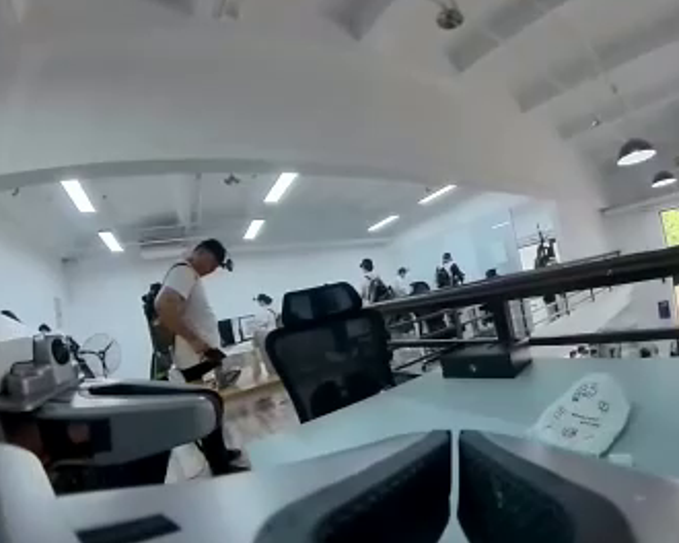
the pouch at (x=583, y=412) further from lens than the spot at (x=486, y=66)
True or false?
false
